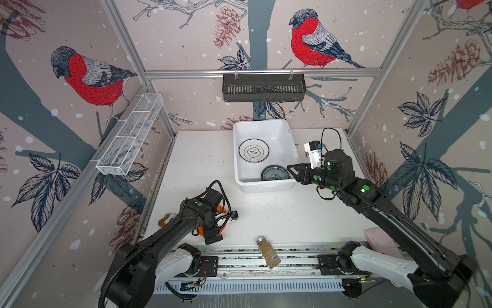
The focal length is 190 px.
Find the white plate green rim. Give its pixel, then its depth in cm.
(251, 150), 111.1 cm
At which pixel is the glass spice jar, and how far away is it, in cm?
(272, 259), 72.3 cm
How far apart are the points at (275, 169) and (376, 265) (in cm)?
57.9
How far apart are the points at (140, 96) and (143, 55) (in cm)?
19.6
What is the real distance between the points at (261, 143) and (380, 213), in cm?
75.4
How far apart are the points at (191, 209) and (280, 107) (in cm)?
79.9
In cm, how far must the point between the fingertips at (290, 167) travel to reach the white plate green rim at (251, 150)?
43.1
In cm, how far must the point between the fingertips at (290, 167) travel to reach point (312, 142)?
14.1
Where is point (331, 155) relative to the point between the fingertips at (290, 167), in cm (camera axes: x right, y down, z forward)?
8.4, -5.3, -17.2
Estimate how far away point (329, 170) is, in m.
0.538
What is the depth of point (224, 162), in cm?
108.9
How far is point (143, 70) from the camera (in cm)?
92.1
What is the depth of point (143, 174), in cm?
97.2
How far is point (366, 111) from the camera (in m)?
1.108
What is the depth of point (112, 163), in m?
0.699
